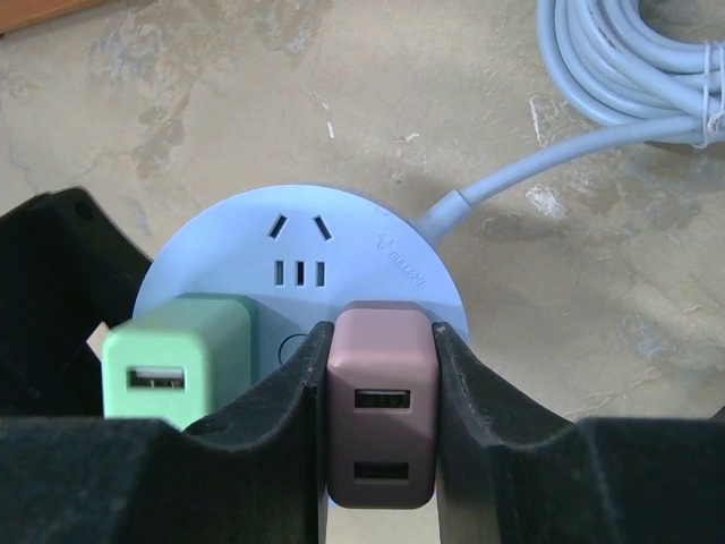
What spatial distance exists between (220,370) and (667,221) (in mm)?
188

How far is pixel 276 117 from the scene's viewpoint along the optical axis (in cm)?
30.2

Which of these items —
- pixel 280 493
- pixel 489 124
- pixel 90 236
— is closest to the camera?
pixel 280 493

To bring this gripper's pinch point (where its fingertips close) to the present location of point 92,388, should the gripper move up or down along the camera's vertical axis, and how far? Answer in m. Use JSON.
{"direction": "down", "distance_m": 0.025}

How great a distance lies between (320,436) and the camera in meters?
0.095

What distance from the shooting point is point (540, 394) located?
235 millimetres

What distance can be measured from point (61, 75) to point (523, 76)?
1.225 ft

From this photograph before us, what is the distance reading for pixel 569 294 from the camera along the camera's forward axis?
0.224m

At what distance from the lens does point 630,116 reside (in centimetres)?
18.3

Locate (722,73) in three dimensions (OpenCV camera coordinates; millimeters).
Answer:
(124, -69, 162)

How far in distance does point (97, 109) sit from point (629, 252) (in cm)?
38.5

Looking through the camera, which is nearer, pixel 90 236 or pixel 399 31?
pixel 90 236

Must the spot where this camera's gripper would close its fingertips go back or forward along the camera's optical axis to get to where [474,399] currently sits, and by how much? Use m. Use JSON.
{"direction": "back", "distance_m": 0.064}

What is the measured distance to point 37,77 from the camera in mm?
426

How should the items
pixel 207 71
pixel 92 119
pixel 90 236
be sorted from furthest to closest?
pixel 92 119, pixel 207 71, pixel 90 236

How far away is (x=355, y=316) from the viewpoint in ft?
0.423

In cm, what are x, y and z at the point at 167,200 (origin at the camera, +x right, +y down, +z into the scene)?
(-13.9, -5.1, 35.8)

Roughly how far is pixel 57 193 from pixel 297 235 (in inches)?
3.63

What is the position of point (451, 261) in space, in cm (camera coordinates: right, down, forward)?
(4.6, -0.5, 25.3)

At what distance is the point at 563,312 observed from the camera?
0.742ft

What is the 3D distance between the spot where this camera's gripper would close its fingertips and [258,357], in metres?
0.041

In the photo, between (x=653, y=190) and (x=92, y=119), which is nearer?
(x=653, y=190)

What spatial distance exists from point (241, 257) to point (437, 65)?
0.158 m

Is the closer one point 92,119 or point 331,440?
point 331,440

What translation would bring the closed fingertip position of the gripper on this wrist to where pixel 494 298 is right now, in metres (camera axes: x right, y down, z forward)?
(0.059, -0.004, 0.093)

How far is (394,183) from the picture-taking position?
26.5 cm
